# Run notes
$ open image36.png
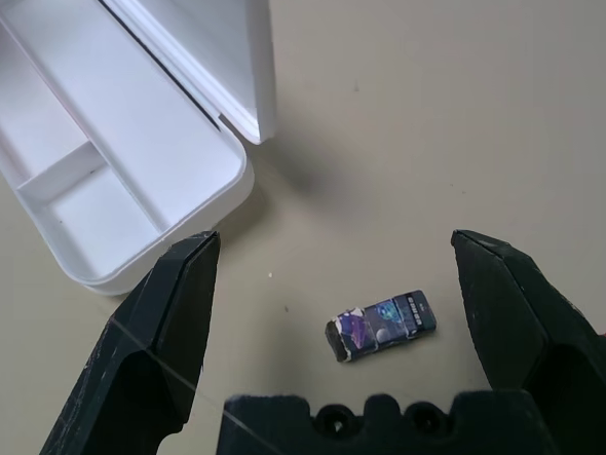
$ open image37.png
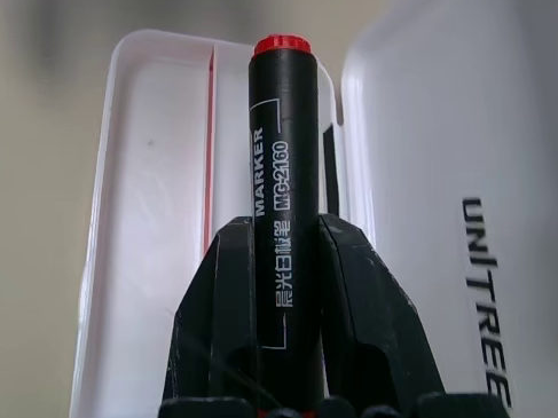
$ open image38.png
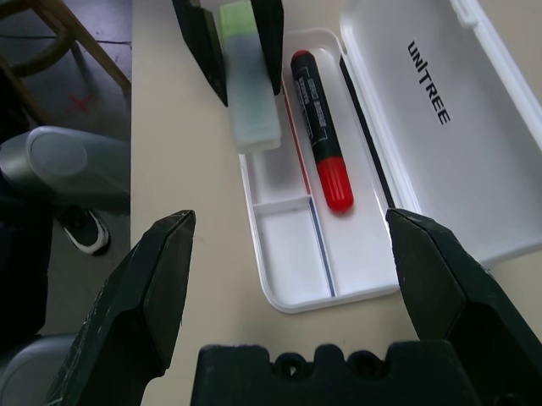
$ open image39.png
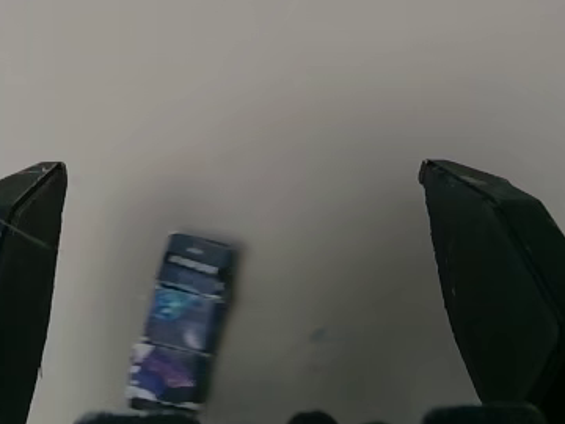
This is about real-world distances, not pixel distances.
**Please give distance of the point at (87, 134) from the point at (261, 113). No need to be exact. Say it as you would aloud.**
fifty millimetres

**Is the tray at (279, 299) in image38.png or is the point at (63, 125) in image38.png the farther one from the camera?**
the point at (63, 125) in image38.png

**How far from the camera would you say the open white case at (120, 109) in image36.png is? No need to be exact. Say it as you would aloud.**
two hundred twelve millimetres

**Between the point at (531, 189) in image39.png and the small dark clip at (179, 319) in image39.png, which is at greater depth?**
the point at (531, 189) in image39.png

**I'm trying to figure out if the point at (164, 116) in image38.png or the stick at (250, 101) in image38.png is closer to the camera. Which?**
the stick at (250, 101) in image38.png

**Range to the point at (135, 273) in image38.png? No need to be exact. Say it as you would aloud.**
eighty-two millimetres

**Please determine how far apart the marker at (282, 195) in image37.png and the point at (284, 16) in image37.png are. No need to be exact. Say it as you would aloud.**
one hundred twenty-six millimetres

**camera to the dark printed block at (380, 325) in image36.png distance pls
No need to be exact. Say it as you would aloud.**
one hundred fifty-two millimetres

